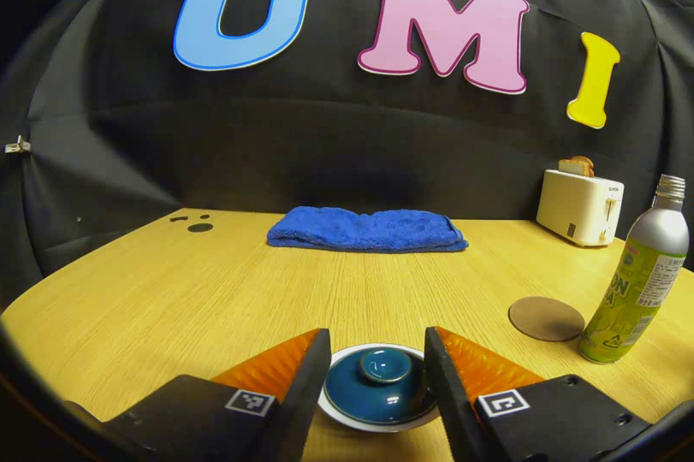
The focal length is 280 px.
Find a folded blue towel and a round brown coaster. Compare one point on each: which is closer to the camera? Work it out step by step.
Folded blue towel: at (367, 229), depth ≈ 50.1 cm
Round brown coaster: at (546, 318), depth ≈ 23.7 cm
Depths: 23.7 < 50.1
Closer to the camera: round brown coaster
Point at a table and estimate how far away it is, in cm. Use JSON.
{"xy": [192, 295], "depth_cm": 24.8}
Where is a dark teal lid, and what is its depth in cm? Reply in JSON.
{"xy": [379, 387], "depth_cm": 10.5}
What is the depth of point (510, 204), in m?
0.646
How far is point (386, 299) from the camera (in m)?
0.298
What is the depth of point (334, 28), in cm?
44.3
